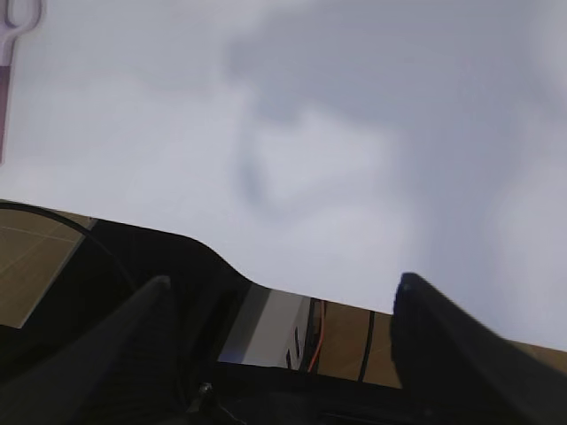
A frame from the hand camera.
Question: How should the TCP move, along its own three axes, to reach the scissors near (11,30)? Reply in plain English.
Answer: 15.7 centimeters to the left, 5.5 centimeters up and 18.2 centimeters forward in the gripper frame.

